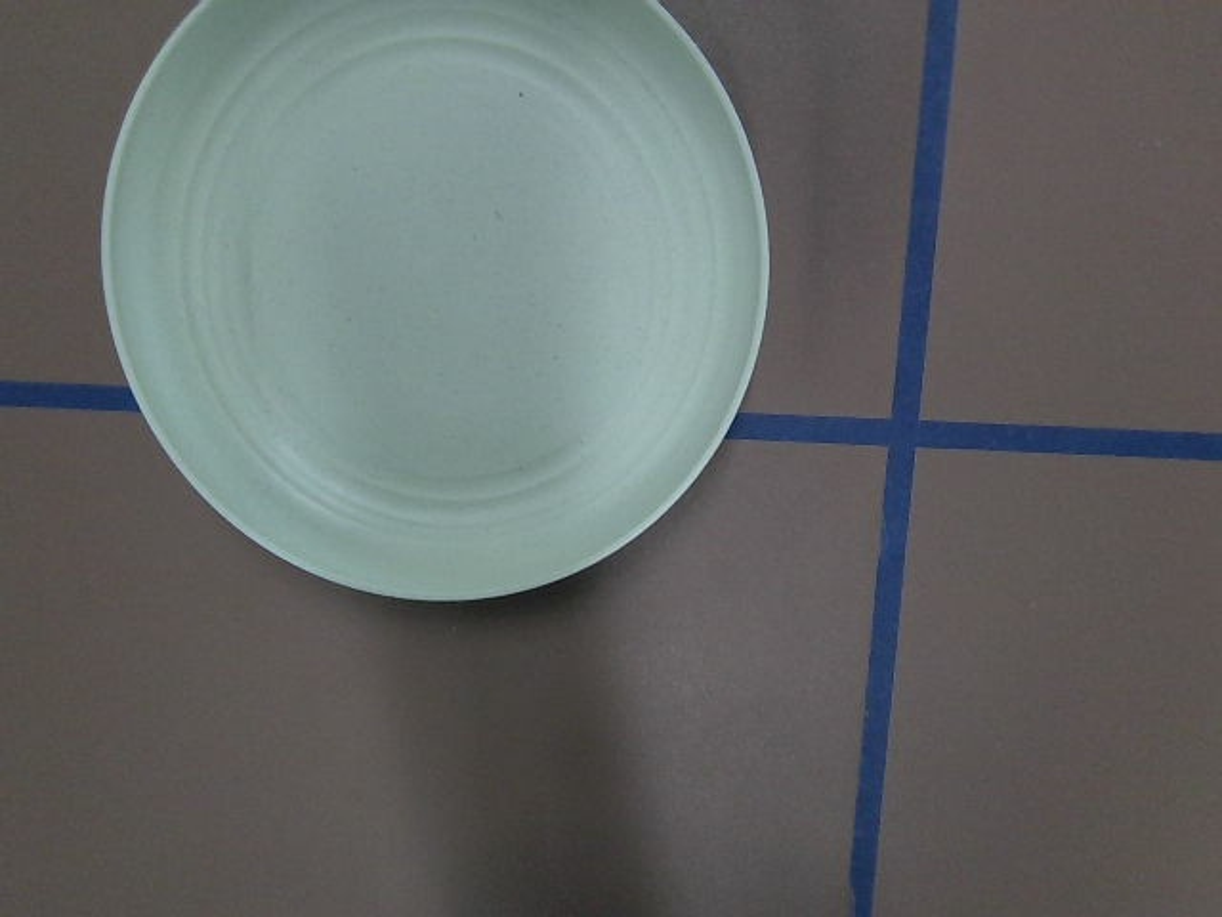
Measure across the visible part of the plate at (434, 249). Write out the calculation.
Physical size ~ 22.9 cm
Opposite edges: (107, 299), (764, 299)
Size in pixels = 764 - 107 = 657 px
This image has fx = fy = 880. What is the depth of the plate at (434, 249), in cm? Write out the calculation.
Distance from the camera = focal length * physical size / size in pixels = 880 * 22.9 / 657 = 30.7 cm
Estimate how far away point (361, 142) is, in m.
0.318
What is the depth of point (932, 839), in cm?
35.2
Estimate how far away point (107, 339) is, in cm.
34.0
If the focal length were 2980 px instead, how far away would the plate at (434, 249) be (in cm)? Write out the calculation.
Distance from the camera = focal length * physical size / size in pixels = 2980 * 22.9 / 657 = 103.9 cm
